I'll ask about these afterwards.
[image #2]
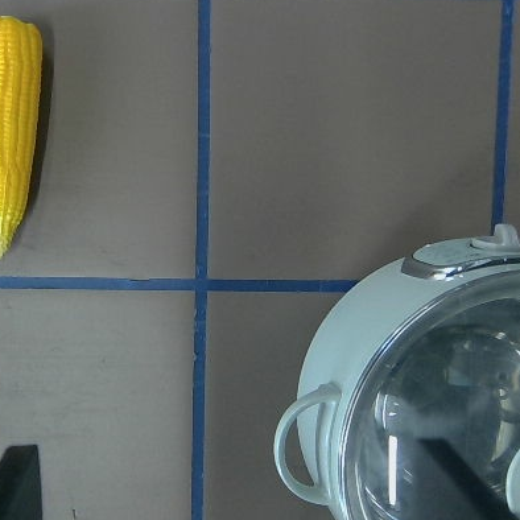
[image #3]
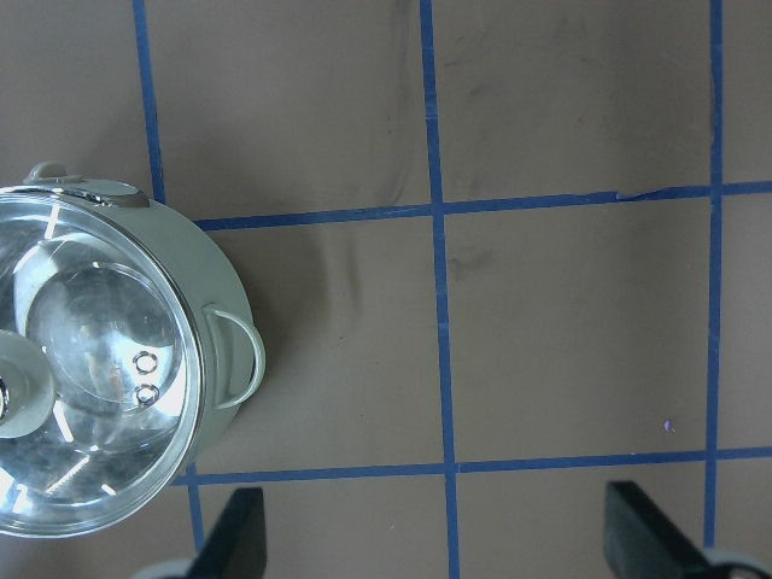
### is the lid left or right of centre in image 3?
left

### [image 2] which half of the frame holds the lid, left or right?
right

